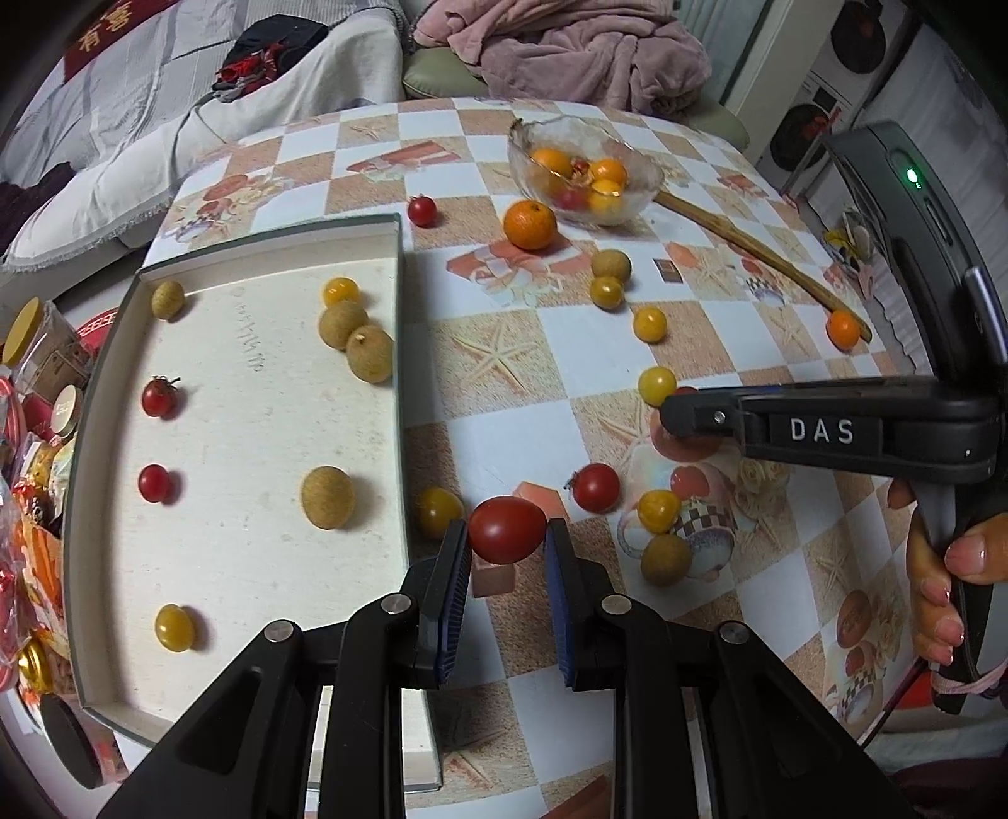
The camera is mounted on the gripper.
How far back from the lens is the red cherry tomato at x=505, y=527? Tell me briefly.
I'd say 10.9 centimetres.
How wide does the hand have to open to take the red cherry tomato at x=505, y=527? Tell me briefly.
Just about 2.3 centimetres.
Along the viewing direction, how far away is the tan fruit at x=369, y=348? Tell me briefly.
I'd say 17.2 centimetres.
